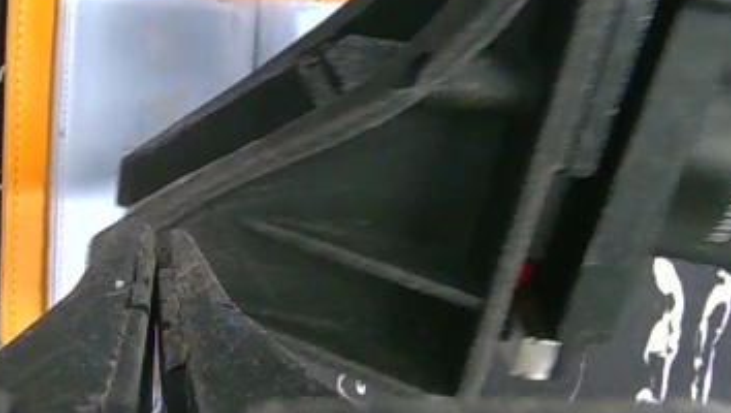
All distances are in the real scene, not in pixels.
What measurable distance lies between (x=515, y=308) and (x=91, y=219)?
114mm

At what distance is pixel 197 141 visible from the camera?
0.210 meters

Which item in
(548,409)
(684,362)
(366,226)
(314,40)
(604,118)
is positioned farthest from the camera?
(684,362)

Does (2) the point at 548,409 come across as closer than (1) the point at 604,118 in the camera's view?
Yes

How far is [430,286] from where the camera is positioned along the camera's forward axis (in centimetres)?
17.4

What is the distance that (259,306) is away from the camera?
0.183 meters

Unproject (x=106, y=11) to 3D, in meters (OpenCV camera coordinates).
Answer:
(-0.068, -0.051, 0.225)

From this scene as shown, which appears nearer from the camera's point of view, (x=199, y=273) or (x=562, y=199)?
(x=199, y=273)

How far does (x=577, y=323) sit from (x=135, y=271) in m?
0.090

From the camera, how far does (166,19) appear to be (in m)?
0.238

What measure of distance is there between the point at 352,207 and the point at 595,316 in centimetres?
4.8

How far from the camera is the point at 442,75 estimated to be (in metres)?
0.155

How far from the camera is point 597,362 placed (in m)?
0.405

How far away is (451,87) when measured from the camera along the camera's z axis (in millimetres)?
157

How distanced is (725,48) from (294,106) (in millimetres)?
88

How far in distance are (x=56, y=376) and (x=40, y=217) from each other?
0.156m

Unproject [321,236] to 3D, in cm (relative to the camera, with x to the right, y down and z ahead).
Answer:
(-0.9, 0.6, 17.5)

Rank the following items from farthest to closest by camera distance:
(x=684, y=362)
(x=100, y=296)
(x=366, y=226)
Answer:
(x=684, y=362), (x=366, y=226), (x=100, y=296)

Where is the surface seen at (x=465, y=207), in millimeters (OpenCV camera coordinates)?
(18, 0, 175)

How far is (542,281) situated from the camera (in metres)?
0.181

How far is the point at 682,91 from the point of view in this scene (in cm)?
15.9

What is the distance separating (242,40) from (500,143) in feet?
0.368

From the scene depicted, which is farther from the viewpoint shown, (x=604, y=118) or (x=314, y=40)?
(x=314, y=40)
